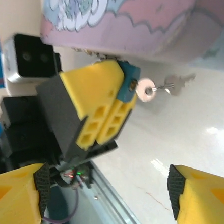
Operator: How much space is there between your fingertips and the key at (148, 90) in mm? No need to be exact.
Robot: 59 millimetres
Operator: The padlock at (128, 77) is on the left or the right of the end effector?
Robot: Right
Operator: For the fingers to point straight at the tin at (148, 12), how much horizontal and vertical travel is needed in mm? No need to be exact.
Robot: Right by 13 millimetres and up by 70 millimetres
Operator: Along the gripper's pointing direction, would the padlock at (128, 77) lie beyond a 33 millimetres advance? Answer yes or no.
Robot: Yes
Operator: up or down in the cam view to aim at the padlock at (128, 77)
Robot: Up
